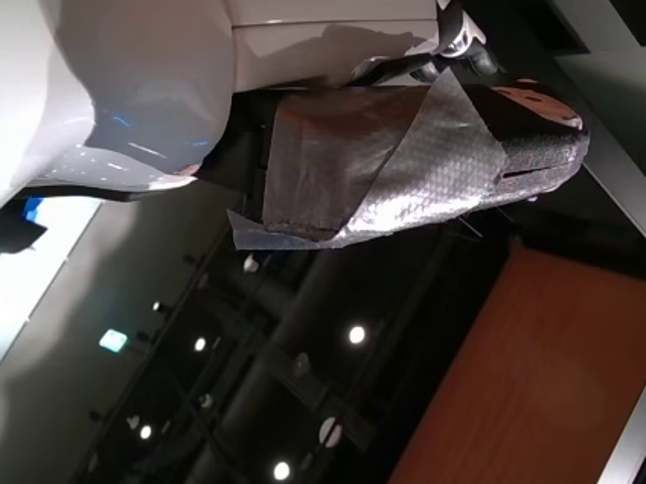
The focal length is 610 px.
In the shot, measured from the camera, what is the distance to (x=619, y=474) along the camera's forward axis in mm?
544

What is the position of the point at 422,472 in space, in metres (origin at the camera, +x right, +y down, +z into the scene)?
(0.121, 0.279, 0.721)

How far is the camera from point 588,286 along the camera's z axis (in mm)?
652

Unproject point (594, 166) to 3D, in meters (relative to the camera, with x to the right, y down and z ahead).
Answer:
(0.196, -0.054, 0.419)

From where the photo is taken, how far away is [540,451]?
61.0 cm

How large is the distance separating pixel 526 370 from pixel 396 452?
20.2 cm

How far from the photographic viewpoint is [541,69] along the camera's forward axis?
0.37 m

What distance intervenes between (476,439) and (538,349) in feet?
0.42

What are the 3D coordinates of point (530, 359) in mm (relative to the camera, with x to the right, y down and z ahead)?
(238, 135, 673)

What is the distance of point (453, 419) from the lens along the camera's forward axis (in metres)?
0.72

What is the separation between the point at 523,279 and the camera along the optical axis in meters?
0.74

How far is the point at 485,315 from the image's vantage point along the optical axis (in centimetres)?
76.1

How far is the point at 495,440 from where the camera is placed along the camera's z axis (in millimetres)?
662

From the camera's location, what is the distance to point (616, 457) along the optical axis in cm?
53.9
